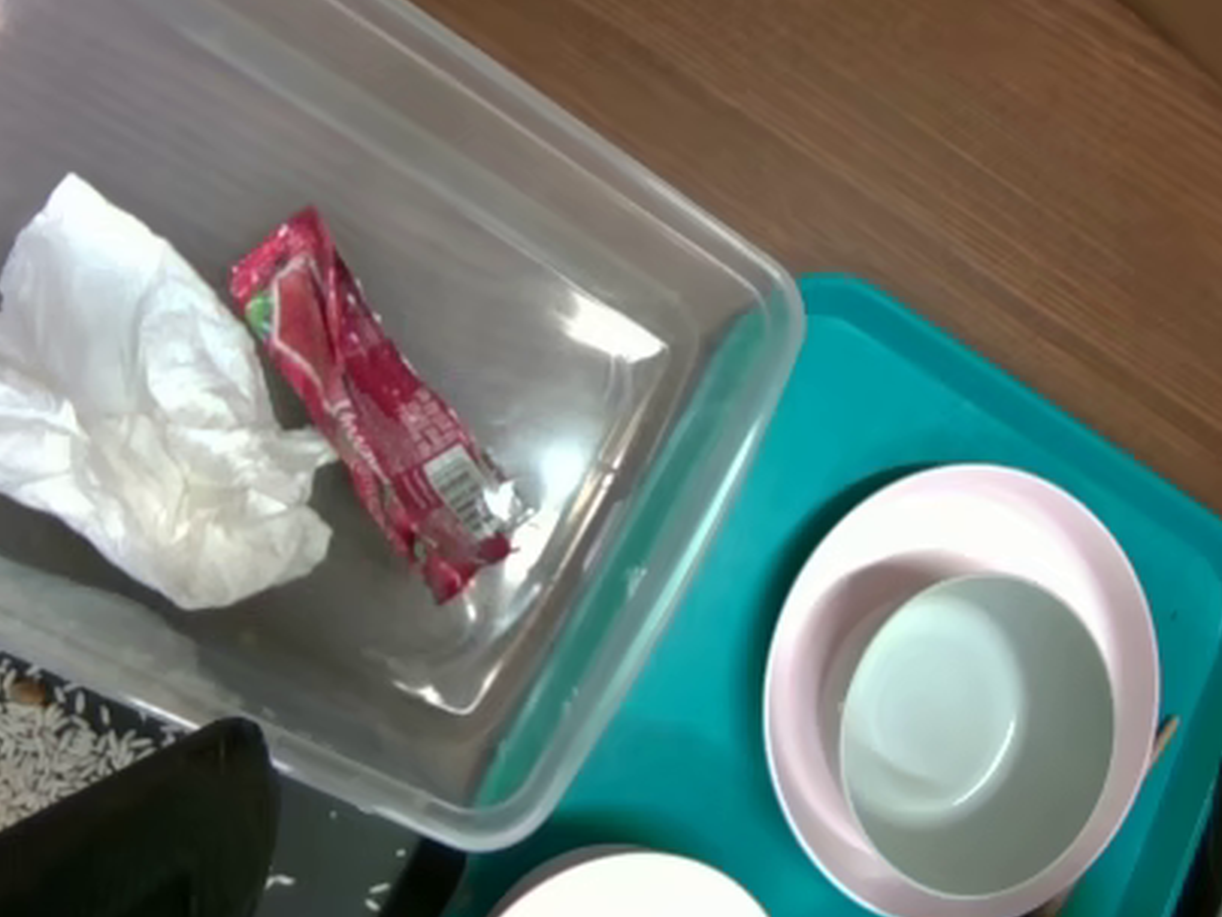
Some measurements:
A string stretched from the red wrapper @ x=428, y=482 to the white napkin @ x=98, y=410 would measure 9.8 centimetres.
Edge to edge, the red wrapper @ x=428, y=482 spans 3.5 centimetres.
The camera sees the red wrapper @ x=428, y=482 at a depth of 33.7 centimetres.
